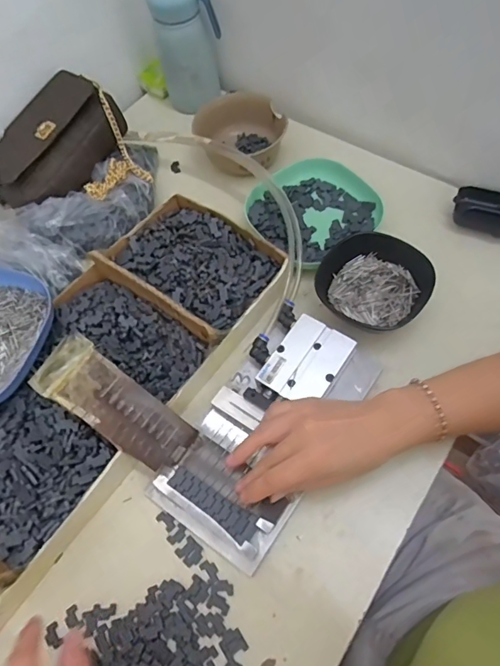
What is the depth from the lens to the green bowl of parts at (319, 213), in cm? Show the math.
Opposite edges: (266, 240), (362, 179)
Real size parallel to the image plane ≈ 13.3 cm
Size in the image = √((362 − 266)² + (240 − 179)²) = 114 px
Focal length ≈ 460 px
Depth = focal length × real size ÷ size in the image = 460 × 13.3 ÷ 114 = 53.7 cm
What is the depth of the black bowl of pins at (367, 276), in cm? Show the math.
Opposite edges: (314, 281), (435, 281)
Real size parallel to the image plane ≈ 12.6 cm
Size in the image = 435 − 314 = 121 px
Depth = focal length × real size ÷ size in the image = 460 × 12.6 ÷ 121 = 47.9 cm
